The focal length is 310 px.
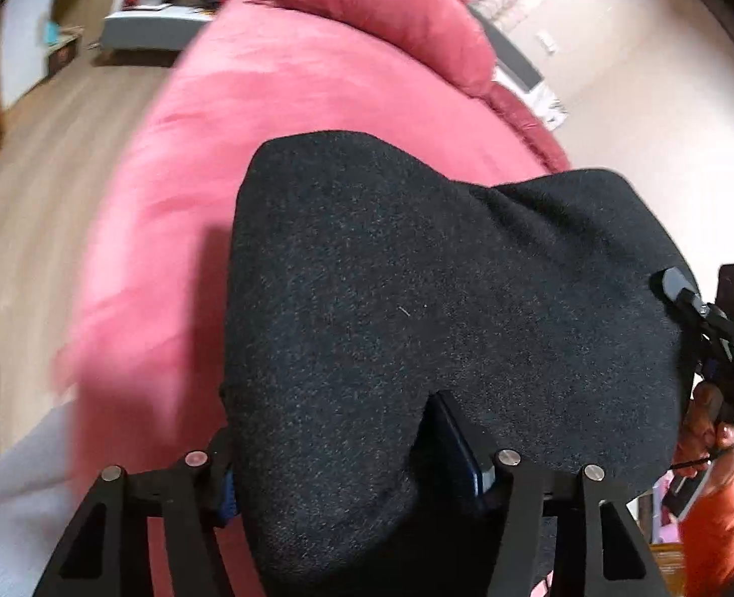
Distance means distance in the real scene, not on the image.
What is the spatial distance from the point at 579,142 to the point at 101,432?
2.926 m

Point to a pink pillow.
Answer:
[393, 18]

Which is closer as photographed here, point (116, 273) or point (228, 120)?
point (116, 273)

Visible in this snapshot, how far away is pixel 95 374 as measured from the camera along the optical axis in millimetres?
119

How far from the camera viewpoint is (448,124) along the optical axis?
576mm

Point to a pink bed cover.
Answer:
[252, 113]

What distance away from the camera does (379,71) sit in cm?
53.7

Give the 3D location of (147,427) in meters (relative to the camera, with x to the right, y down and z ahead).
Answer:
(-0.114, 0.066, 0.122)

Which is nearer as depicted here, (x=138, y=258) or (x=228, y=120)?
(x=138, y=258)

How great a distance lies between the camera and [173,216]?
18.4 cm

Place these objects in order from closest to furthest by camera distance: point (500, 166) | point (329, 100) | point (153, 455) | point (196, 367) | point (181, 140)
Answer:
1. point (153, 455)
2. point (196, 367)
3. point (181, 140)
4. point (329, 100)
5. point (500, 166)

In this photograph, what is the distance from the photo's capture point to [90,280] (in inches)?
5.47

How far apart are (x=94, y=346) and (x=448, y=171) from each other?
0.465 metres

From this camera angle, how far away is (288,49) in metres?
0.390

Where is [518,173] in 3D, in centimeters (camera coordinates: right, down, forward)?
(43.2, -35.7, 75.9)

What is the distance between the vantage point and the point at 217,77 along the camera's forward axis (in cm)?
27.1

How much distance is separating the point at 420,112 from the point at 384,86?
8.5 cm

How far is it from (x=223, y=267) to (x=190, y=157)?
0.379 ft

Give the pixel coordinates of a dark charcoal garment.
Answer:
(404, 316)

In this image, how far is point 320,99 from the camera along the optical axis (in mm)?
338
